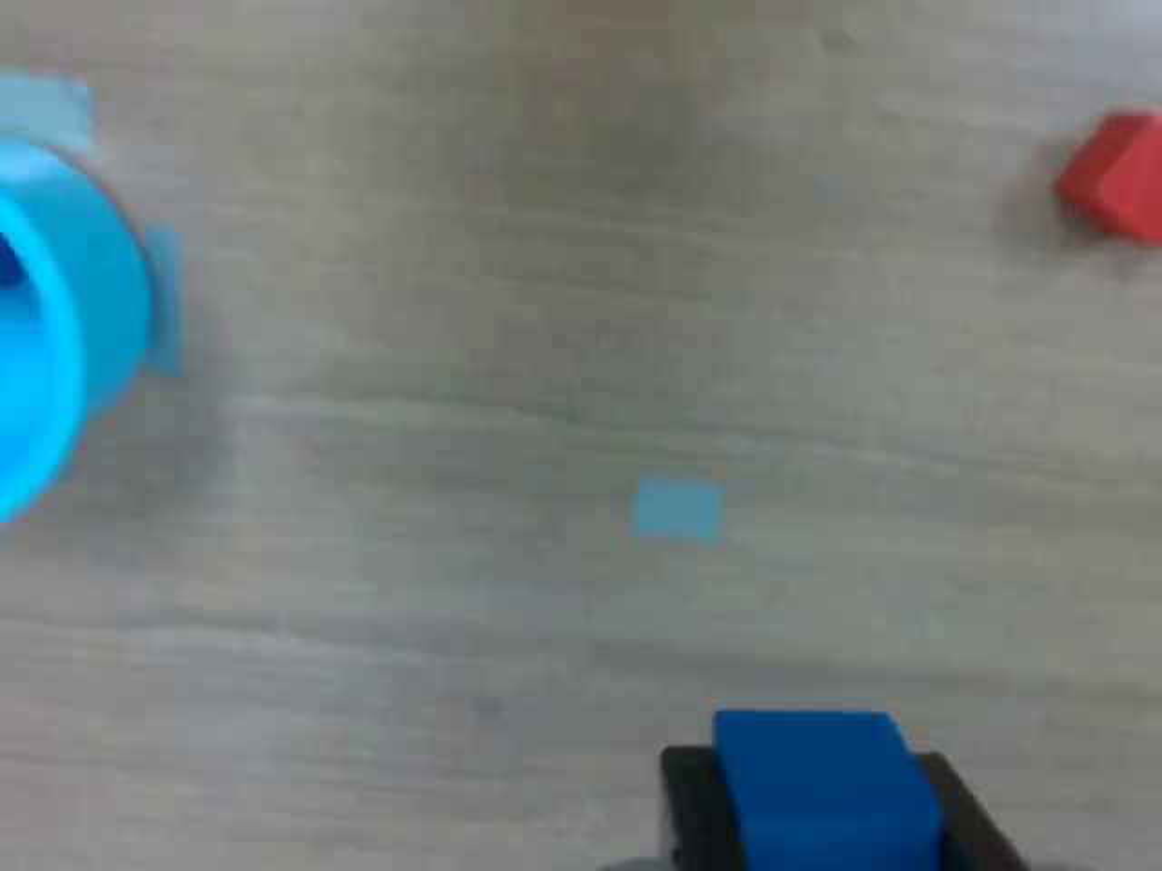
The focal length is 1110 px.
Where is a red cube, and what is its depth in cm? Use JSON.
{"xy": [1112, 182], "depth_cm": 29.6}
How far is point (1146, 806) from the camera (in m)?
0.389
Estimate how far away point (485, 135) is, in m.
0.313
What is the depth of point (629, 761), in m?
0.378
